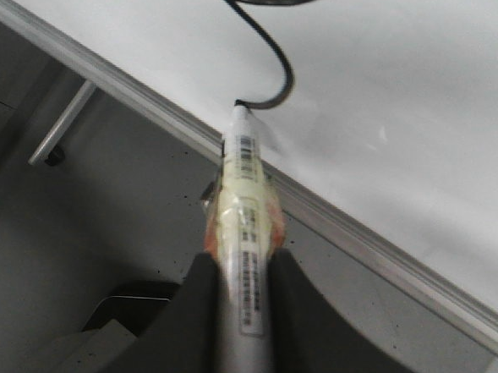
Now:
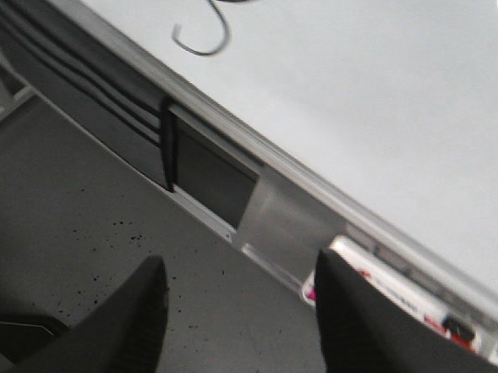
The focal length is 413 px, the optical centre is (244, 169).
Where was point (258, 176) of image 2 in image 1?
hidden
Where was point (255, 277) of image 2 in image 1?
hidden
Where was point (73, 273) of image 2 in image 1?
[190, 240]
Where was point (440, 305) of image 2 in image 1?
out of view
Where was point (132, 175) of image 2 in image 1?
hidden
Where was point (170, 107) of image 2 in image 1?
hidden
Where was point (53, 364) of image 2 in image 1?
on the gripper
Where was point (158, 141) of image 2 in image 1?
hidden
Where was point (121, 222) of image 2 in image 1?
hidden
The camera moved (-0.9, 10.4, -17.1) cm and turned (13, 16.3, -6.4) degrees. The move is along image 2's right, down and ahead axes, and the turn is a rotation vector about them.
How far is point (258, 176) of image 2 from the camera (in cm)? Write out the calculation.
In image 1: hidden, so can't triangulate
Depth by eye: about 47.7 cm
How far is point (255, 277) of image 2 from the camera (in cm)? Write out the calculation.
In image 1: hidden, so can't triangulate
Depth by eye: about 113.1 cm
